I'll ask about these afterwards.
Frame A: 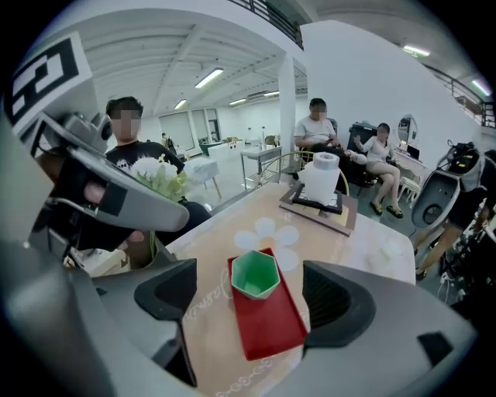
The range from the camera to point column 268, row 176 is 2.30 m.
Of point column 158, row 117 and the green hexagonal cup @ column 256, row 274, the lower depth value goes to the green hexagonal cup @ column 256, row 274.
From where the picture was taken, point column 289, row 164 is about 2.28 m away.
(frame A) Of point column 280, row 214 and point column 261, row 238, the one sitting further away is point column 280, row 214.
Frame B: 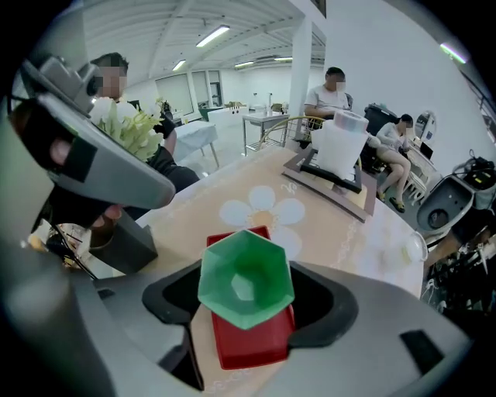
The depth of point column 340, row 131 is 0.17 m.
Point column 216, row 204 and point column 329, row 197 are 0.25 m apart.
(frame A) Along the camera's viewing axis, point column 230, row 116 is 4.55 m out.
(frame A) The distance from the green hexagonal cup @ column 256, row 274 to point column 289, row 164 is 2.42 m.
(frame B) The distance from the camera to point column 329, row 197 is 0.23 m.
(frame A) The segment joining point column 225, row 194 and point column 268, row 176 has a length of 0.94 m.
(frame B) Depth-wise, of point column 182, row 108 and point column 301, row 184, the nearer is point column 301, row 184.
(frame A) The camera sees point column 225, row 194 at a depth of 2.28 m.
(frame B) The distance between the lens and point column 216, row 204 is 0.25 m.
